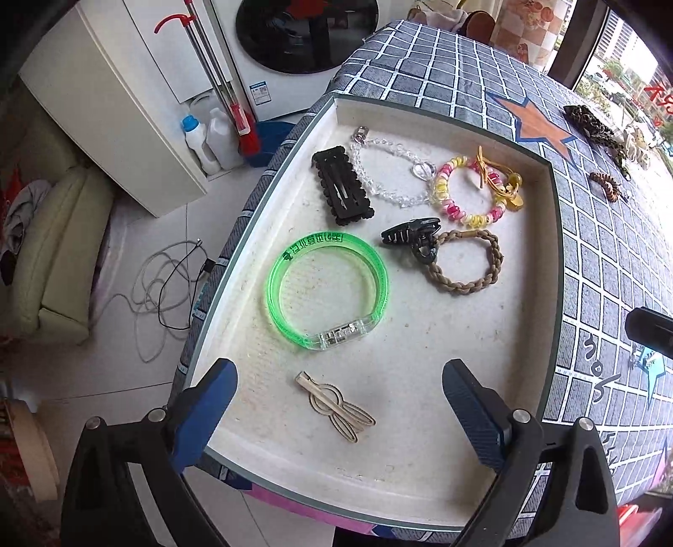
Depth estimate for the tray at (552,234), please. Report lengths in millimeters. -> 149 millimeters
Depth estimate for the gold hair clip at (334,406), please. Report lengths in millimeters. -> 151 millimeters
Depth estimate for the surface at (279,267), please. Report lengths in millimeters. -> 168 millimeters
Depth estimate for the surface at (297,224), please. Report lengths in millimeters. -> 190 millimeters
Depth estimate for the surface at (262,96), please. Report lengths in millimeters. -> 816 millimeters
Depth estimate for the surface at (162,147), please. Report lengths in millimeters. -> 610 millimeters
